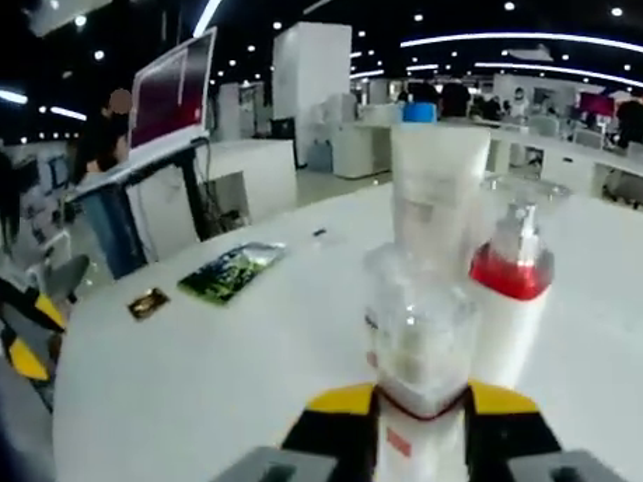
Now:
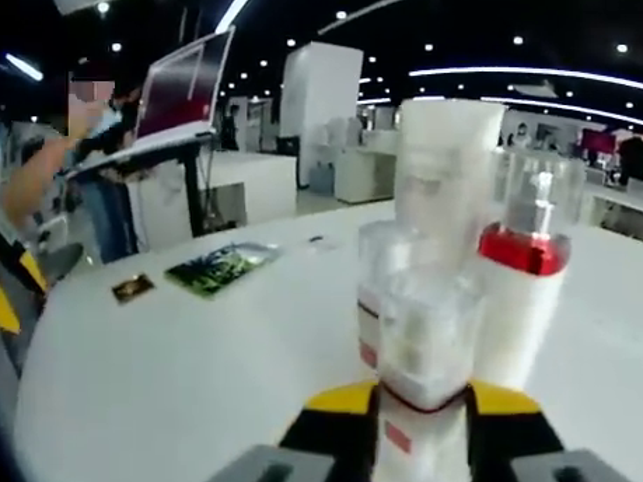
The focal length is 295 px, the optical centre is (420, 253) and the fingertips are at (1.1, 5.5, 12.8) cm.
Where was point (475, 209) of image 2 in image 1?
[467, 231]
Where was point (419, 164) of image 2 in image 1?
[413, 189]
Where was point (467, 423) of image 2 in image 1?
[465, 423]
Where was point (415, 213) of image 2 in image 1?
[411, 238]
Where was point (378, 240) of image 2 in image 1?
[378, 271]
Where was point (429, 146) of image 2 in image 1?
[422, 174]
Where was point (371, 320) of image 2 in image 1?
[372, 329]
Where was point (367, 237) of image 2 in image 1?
[369, 270]
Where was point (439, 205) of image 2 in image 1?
[433, 231]
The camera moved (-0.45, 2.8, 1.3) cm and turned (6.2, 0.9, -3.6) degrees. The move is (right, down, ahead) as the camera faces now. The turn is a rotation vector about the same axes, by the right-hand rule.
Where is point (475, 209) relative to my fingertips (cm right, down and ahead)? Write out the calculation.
Match in image 1: (467, 231)
Lens distortion: small
Without the rotation = (467, 231) rotated by (-6.2, -0.9, 3.6) degrees = (462, 266)
Disparity in y = 266 - 209 = 57 px
Pixels from centre = 266 - 253 = 13 px
Depth = (focal length * move down - pixels from centre * move ahead) / disparity = (295 * 2.8 - 13 * 1.3) / 57 = (826 - 16.9) / 57 = 809.1 / 57 = 14.2 cm
Right of the camera = (x - centre x) * depth / focal length = (475 - 420) * 14.2 / 295 = 2.6 cm
Down from the camera = (y - centre y) * depth / focal length = (209 - 253) * 14.2 / 295 = -2.1 cm
Offset = (right, down, depth) - fingertips = (2.6, -2.1, 14.2) - (1.1, 5.5, 12.8) = (1.5, -7.6, 1.4) cm
Would the fingertips close on that exact spot? no
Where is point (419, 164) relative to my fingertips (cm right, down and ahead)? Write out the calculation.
Match in image 1: (413, 189)
Lens distortion: small
Without the rotation = (413, 189) rotated by (-6.2, -0.9, 3.6) degrees = (411, 221)
Disparity in y = 221 - 164 = 57 px
Pixels from centre = 221 - 253 = -32 px
Depth = (focal length * move down - pixels from centre * move ahead) / disparity = (295 * 2.8 - (-32) * 1.3) / 57 = (826 - (-41.6)) / 57 = 867.6 / 57 = 15.2 cm
Right of the camera ≈ 0.0 cm
Down from the camera ≈ -4.8 cm
Offset = (right, down, depth) - fingertips = (0.0, -4.8, 15.2) - (1.1, 5.5, 12.8) = (-1.1, -10.3, 2.4) cm
Would the fingertips close on that exact spot? no
